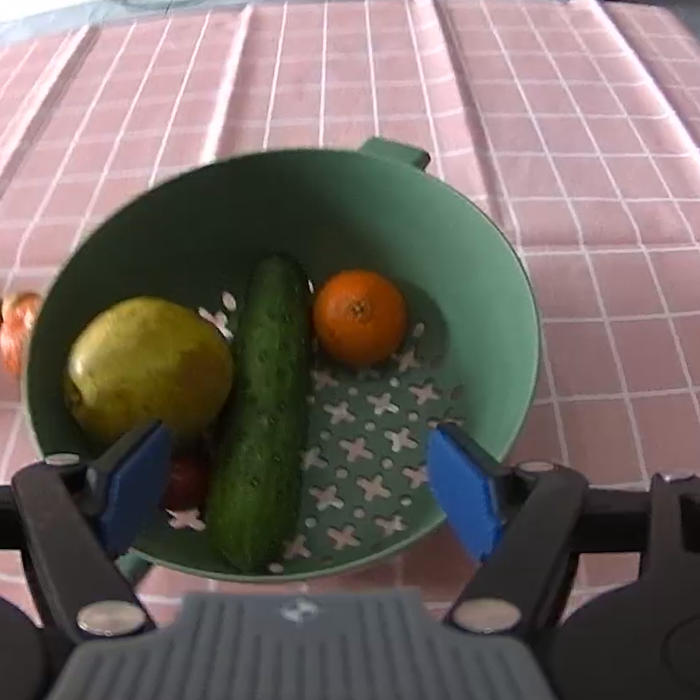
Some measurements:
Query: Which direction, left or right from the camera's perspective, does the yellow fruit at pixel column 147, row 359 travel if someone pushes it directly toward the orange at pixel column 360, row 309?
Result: right
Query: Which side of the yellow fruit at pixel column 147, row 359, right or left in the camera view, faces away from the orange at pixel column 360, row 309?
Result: left
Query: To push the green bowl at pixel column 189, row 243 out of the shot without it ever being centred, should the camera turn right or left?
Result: right
